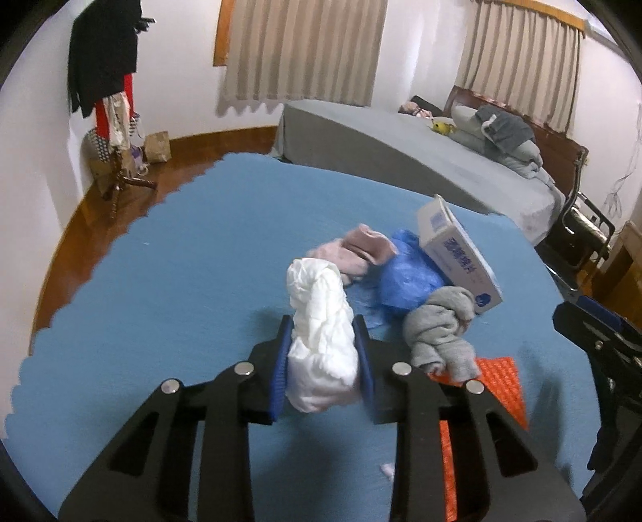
How far away does the spot at pixel (356, 60) sit from the point where this was shot (feet)? Answer in JSON. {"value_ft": 6.1}
Tell me the distance from the viewpoint to the spot at pixel (398, 94). (Unit: feet) Answer in JSON. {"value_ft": 8.1}
If I'm looking through this camera, how far away is the spot at pixel (262, 57) (feet)? Answer in JSON. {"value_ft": 4.9}
Find the distance between the spot at pixel (376, 127) and the camera. (Unit: feet) Answer in JSON. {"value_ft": 3.5}
Let me know the depth of the spot at pixel (327, 249). (Unit: feet) Answer in JSON. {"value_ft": 0.6}
How far off is the spot at pixel (263, 134) from whoever took this picture (feet)? Answer in JSON. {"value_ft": 6.7}
Camera-to-spot at pixel (261, 278) range (feet)? Answer in JSON. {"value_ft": 0.7}
